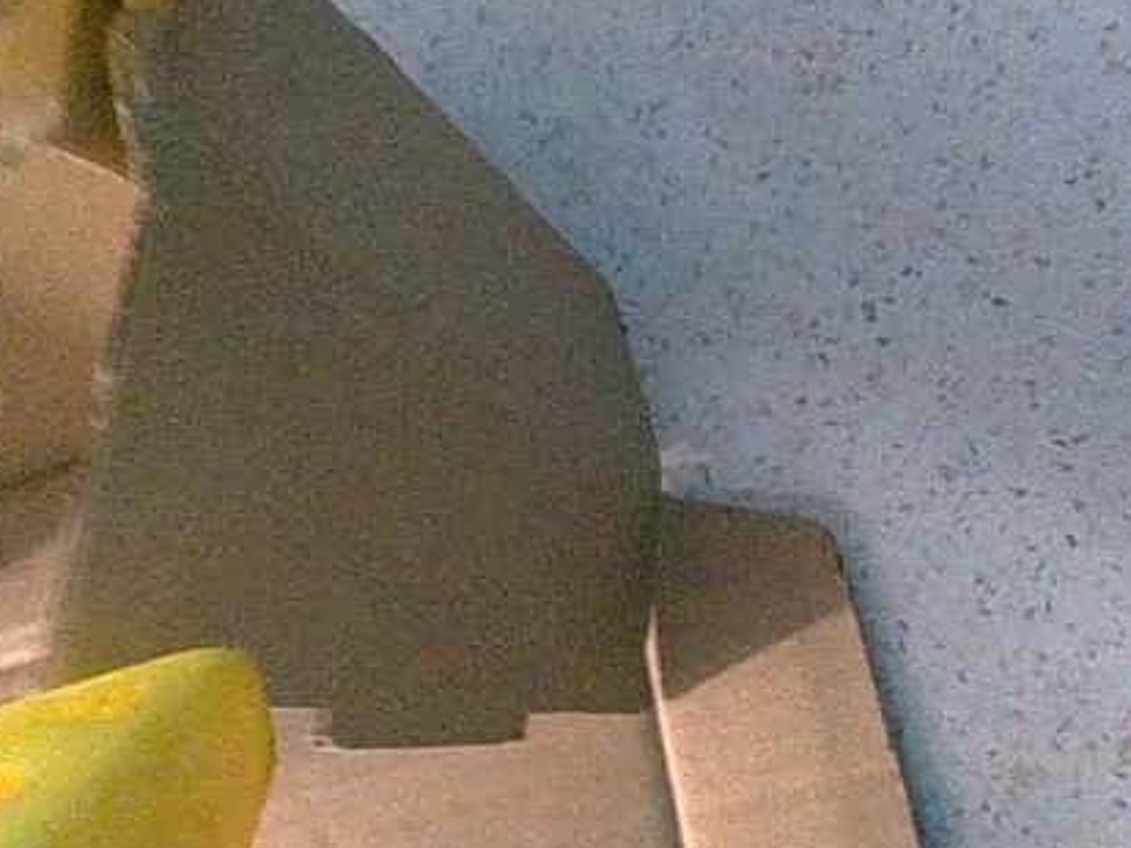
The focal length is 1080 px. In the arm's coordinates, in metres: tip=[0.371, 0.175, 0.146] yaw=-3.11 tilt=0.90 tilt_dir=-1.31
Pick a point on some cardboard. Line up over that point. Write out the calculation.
Cardboard: at (355, 459)
Spot straight below the gripper: (886, 737)
Offset right in the image ~ -0.051 m
Offset up in the image ~ 0.032 m
Image right, in the arm's axes = (cos(yaw), sin(yaw)) = (cos(-3.11), sin(-3.11)) = (-1.000, -0.032)
Image up, in the arm's axes = (-sin(yaw), cos(yaw)) = (0.032, -1.000)
Move = offset right * image right + offset up * image up = -0.051 * (-1.000, -0.032) + 0.032 * (0.032, -1.000) = (0.052, -0.030) m
Target = tip + move = (0.371, 0.175) + (0.052, -0.030) = (0.423, 0.145) m
Distance to move = sqrt(0.052**2 + (-0.030)**2) = 0.060 m
Lined up before the move (within 0.02 m)? 0.060 >= 0.02, so no
